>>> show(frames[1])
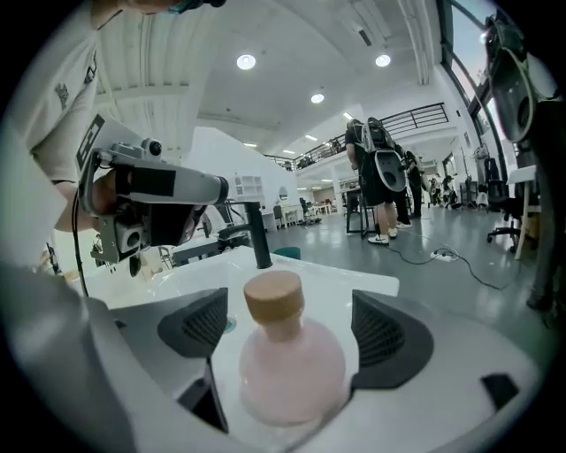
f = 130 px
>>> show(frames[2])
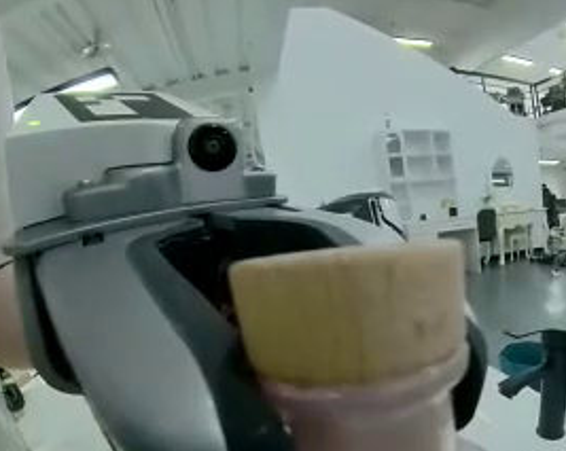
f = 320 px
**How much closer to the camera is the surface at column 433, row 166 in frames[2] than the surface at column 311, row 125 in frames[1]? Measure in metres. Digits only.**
2.2

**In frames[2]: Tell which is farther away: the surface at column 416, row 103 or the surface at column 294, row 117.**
surface at column 416, row 103

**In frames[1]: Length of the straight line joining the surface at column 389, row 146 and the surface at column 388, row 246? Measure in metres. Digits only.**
1.2

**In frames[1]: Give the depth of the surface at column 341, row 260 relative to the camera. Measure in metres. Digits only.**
1.4

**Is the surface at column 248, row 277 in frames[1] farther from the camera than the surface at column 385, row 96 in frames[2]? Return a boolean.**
False

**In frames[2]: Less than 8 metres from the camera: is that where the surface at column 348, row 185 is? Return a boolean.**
True

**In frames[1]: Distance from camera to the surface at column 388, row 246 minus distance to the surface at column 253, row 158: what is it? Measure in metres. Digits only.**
-3.0

